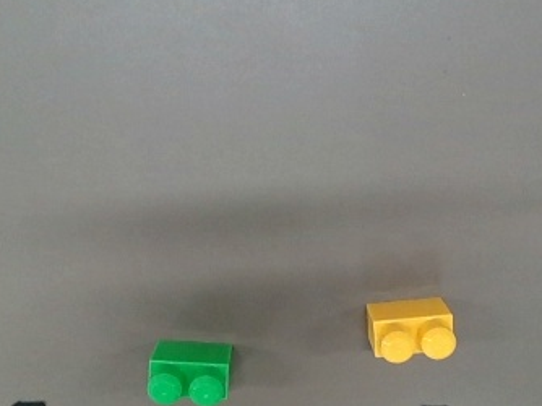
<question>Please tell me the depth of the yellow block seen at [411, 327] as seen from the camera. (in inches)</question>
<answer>~19.2 inches</answer>
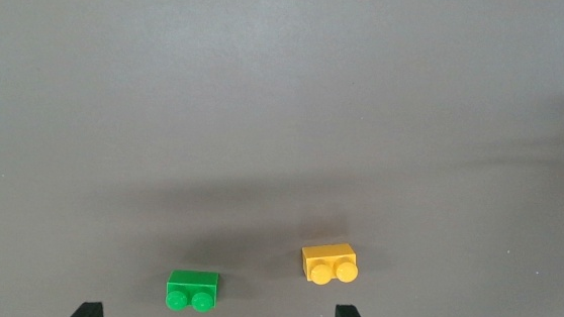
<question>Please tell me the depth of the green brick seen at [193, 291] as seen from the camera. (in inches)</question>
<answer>~19.2 inches</answer>
